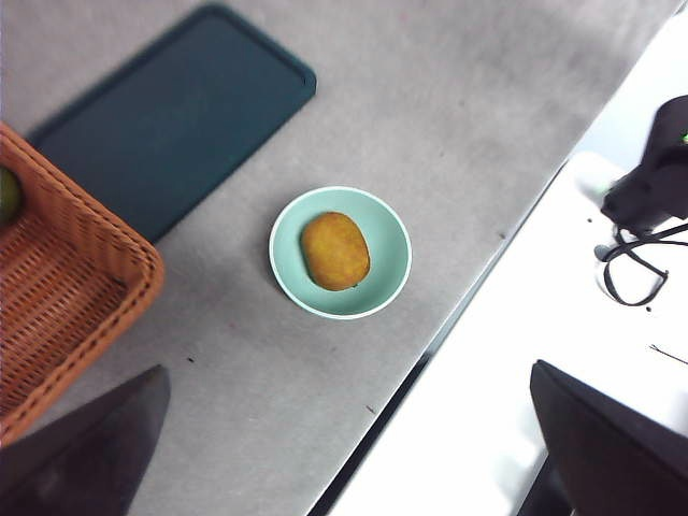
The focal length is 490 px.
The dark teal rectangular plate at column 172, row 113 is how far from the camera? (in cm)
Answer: 49.7 centimetres.
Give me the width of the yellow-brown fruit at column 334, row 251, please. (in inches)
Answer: 2.3 inches.
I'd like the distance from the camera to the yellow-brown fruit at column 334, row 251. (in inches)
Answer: 16.8 inches.
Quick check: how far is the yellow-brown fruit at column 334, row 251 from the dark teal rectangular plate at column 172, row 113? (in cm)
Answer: 22.9 centimetres.
